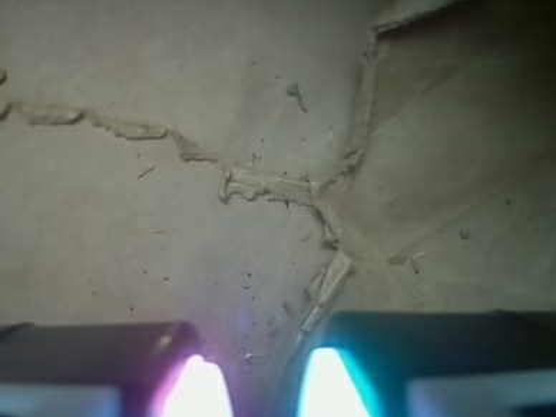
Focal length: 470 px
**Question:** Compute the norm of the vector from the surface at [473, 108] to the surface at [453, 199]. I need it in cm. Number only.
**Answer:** 2.1

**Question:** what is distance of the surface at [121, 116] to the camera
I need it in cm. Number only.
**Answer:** 10.6

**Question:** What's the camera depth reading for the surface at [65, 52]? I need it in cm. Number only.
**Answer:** 10.4

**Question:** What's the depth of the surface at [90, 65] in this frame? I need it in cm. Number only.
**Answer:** 10.5

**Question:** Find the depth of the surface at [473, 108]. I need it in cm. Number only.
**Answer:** 10.9

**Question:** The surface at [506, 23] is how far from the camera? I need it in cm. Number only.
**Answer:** 10.7

